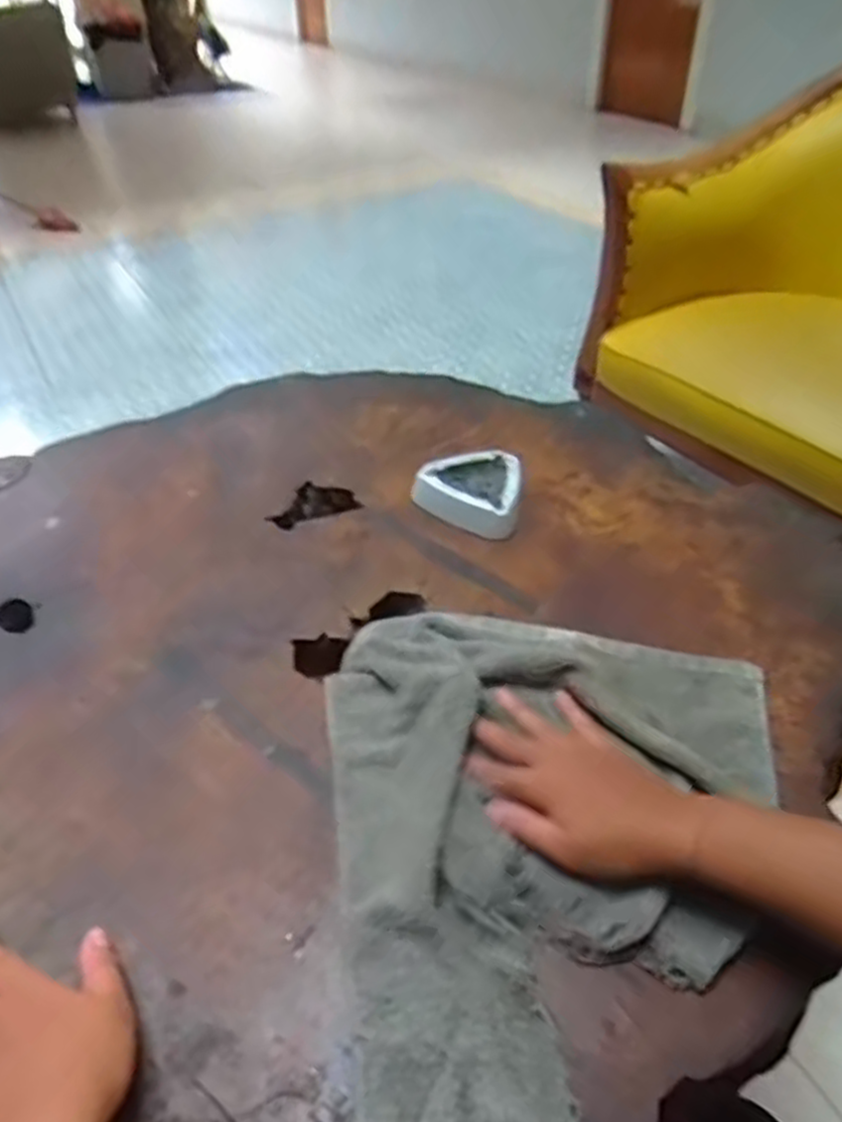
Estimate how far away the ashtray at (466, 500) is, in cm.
83.0
